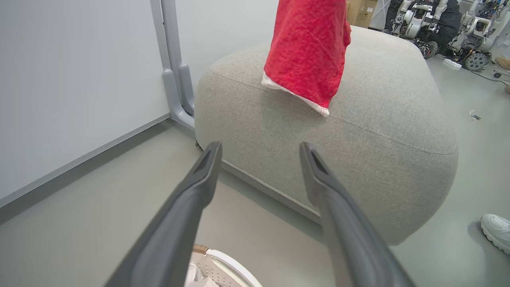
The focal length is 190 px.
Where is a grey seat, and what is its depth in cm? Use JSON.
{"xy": [378, 120], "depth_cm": 31.7}
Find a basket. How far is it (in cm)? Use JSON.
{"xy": [223, 269], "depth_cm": 30.2}
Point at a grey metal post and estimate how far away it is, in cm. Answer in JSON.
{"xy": [171, 67], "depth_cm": 64.7}
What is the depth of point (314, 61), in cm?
28.4
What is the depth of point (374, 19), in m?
2.489
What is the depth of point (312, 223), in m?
0.516
